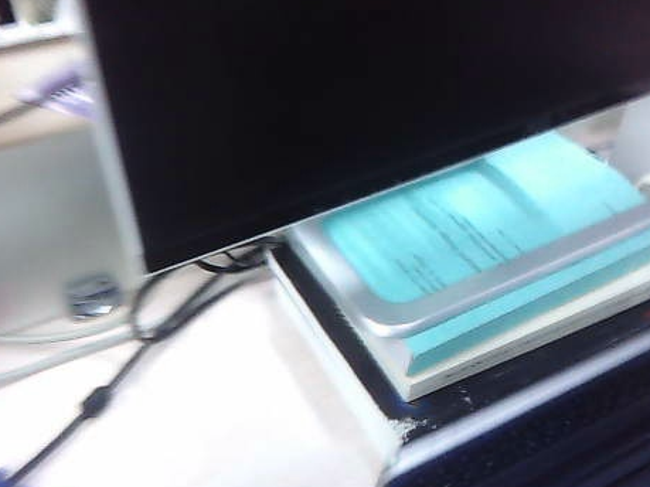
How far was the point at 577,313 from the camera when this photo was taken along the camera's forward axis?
1.519 ft

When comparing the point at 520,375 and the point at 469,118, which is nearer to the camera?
the point at 469,118

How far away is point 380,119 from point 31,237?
29.3cm

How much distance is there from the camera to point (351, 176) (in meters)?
0.360

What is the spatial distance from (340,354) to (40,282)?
0.824 ft

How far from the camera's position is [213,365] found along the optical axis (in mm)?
501

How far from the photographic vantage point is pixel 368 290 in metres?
0.425

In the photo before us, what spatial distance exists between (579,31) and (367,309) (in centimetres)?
20.4

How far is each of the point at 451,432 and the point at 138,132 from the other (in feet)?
0.909

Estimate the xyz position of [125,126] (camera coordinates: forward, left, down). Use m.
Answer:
(0.272, 0.084, -0.049)

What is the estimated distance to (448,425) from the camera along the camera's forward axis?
1.370ft

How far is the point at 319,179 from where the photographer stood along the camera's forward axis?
347 mm

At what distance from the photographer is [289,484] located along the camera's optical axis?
1.403 feet

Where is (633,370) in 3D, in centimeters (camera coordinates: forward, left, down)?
(48.7, -23.2, 9.6)

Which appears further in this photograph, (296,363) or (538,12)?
(296,363)

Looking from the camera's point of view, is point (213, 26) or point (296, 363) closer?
point (213, 26)

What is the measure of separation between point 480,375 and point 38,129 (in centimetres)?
35.9

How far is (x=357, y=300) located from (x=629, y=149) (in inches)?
15.77

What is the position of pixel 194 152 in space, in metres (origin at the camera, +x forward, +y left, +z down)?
(0.296, 0.060, -0.042)

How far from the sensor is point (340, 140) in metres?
0.339

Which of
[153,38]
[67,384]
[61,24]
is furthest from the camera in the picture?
[61,24]

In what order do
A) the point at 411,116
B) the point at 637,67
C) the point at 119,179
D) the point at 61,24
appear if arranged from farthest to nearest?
the point at 61,24, the point at 637,67, the point at 411,116, the point at 119,179

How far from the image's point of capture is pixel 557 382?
1.494 feet
